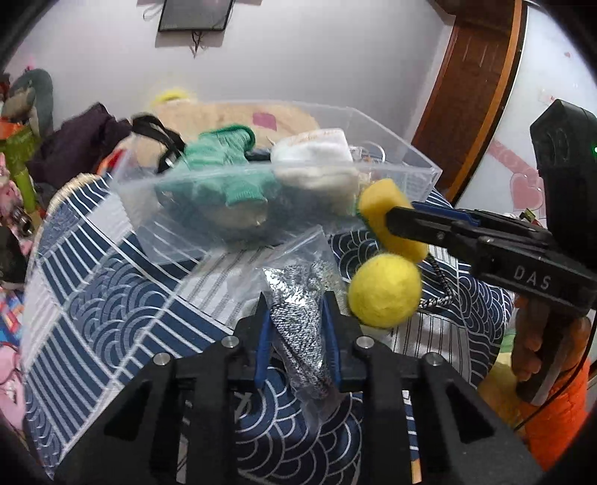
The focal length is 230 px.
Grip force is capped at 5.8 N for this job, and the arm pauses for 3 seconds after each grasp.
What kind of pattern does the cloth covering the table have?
Stripes and wave-like arcs
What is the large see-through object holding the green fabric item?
A clear plastic bin
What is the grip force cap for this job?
5.8 N
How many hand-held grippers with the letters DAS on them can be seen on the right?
One
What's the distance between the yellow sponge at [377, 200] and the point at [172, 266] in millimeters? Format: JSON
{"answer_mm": 149}
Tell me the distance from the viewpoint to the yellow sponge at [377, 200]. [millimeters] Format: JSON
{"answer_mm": 140}
